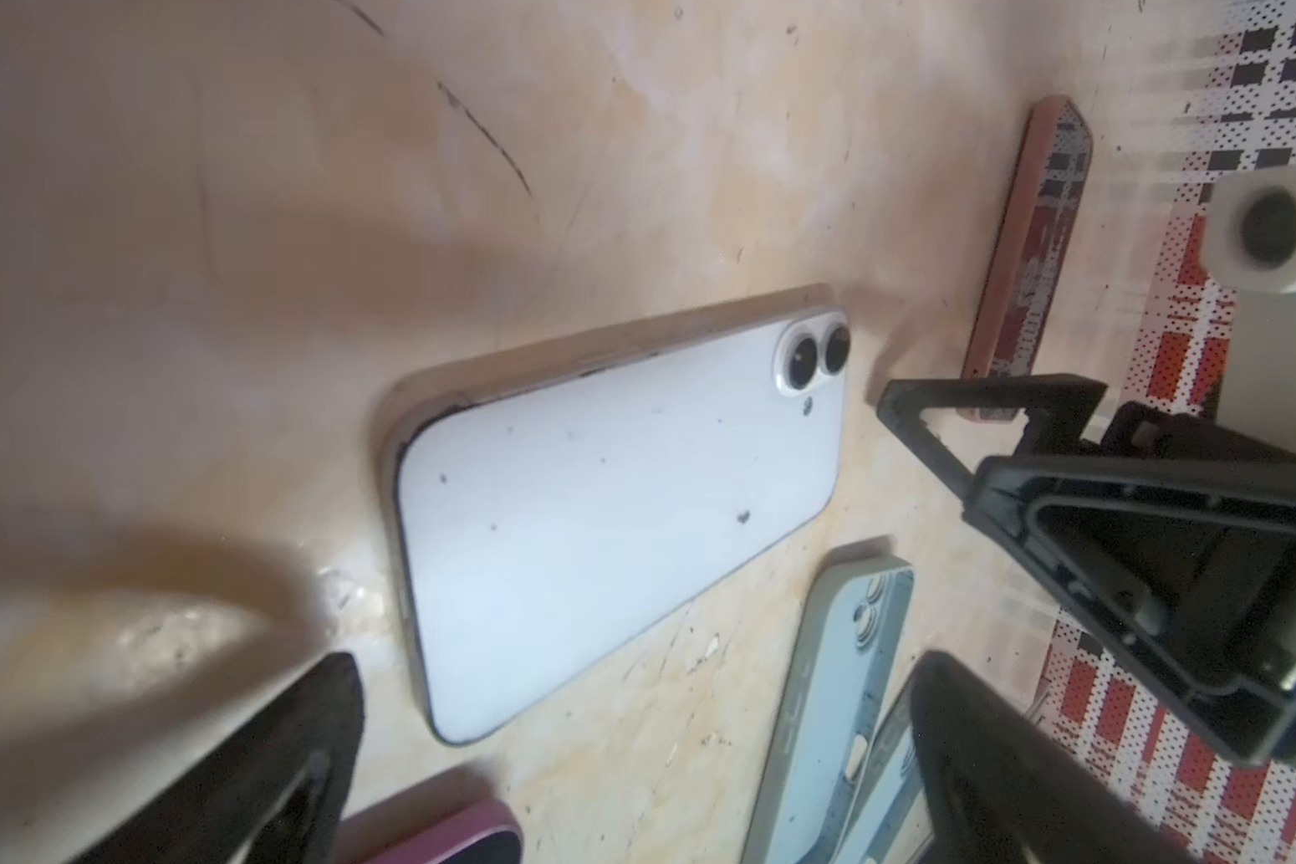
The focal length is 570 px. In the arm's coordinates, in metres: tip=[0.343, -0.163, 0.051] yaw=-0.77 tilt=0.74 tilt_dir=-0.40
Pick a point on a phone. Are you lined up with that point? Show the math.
Phone: at (588, 491)
Where the gripper would land, going straight down: (520, 590)
Offset right in the image: about 0.017 m
Offset up in the image: about 0.017 m
Image right, in the arm's axes = (cos(yaw), sin(yaw)) = (cos(-0.77), sin(-0.77)) = (0.718, -0.696)
Image up, in the arm's axes = (-sin(yaw), cos(yaw)) = (0.696, 0.718)
Move = offset right * image right + offset up * image up = 0.017 * (0.718, -0.696) + 0.017 * (0.696, 0.718) = (0.024, 0.000) m
Goal = tip + move = (0.343, -0.163) + (0.024, 0.000) = (0.367, -0.163) m
Distance to move = sqrt(0.024^2 + 0.000^2) = 0.024 m
Lined up (within 0.02 m)? 0.024 >= 0.02, so no
